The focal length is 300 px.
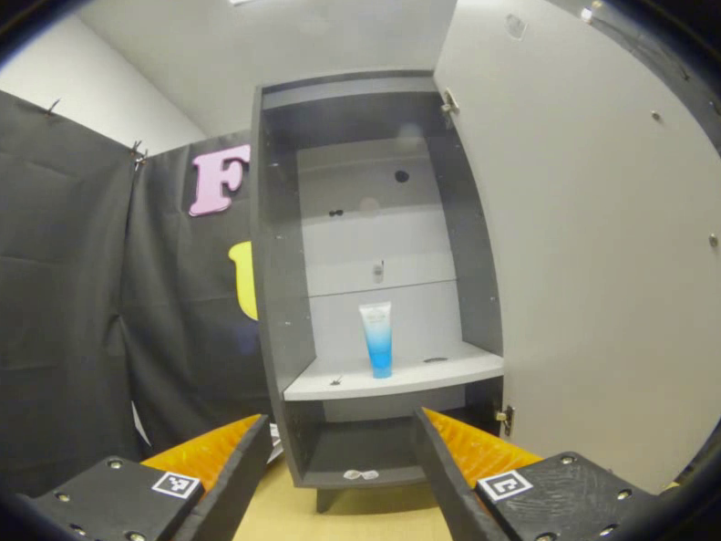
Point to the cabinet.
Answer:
(307, 248)

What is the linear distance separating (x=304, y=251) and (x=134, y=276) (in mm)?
822

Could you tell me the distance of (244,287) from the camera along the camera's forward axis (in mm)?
984

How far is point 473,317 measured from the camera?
61.2 centimetres

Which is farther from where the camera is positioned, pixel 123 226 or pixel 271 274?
pixel 123 226

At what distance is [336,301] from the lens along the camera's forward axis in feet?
2.397

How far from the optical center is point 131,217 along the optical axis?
3.291ft

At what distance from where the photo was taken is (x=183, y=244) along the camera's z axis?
40.06 inches

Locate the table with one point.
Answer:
[344, 540]

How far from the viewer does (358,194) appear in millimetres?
785

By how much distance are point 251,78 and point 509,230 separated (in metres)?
2.720

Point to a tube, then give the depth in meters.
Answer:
(377, 338), 0.489 meters

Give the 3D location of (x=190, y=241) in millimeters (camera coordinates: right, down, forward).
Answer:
(-682, -139, 1022)

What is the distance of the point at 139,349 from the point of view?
35.30 inches

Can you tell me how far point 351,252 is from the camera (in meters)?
0.754

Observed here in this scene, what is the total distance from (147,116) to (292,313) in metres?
2.409

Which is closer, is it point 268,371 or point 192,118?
point 268,371

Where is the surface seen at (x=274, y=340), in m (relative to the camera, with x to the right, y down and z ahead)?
(-0.139, 0.130, 0.448)

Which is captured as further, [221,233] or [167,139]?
[167,139]

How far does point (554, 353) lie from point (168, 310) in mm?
1197
